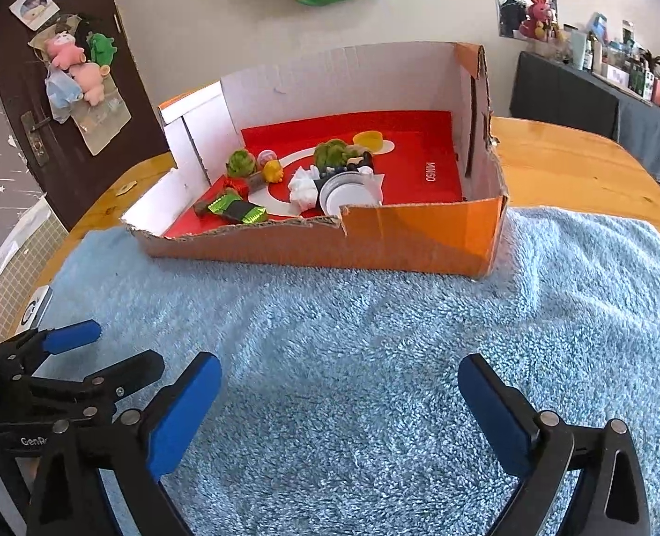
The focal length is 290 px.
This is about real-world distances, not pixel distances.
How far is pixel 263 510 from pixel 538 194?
11.36 inches

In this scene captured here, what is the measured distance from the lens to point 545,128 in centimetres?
28.6

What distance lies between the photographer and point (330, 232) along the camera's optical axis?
133 millimetres

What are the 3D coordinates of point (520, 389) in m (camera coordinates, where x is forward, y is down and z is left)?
(0.101, 0.055, -0.086)

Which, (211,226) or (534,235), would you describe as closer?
(534,235)

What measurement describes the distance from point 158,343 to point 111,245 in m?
0.201

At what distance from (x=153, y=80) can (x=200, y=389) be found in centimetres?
173.7

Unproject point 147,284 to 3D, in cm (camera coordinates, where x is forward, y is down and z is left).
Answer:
(21.0, 1.4, 15.5)

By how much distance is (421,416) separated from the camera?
107 millimetres

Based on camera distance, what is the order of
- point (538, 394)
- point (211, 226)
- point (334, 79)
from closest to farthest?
point (538, 394) → point (211, 226) → point (334, 79)

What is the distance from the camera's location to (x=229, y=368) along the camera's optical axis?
0.144 m

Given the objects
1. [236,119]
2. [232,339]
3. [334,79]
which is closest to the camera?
[232,339]

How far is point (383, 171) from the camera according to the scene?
24.2cm

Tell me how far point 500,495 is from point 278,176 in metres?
0.279

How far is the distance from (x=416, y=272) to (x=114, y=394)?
17.5 cm

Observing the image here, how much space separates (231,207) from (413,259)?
148 mm

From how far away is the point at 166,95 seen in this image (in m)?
1.188

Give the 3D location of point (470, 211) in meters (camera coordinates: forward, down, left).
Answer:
(0.113, -0.025, -0.060)

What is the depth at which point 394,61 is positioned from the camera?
233 millimetres

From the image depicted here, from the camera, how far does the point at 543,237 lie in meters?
0.151

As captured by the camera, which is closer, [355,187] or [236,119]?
[355,187]

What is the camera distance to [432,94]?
24.6 cm

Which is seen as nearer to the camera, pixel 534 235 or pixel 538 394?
pixel 538 394
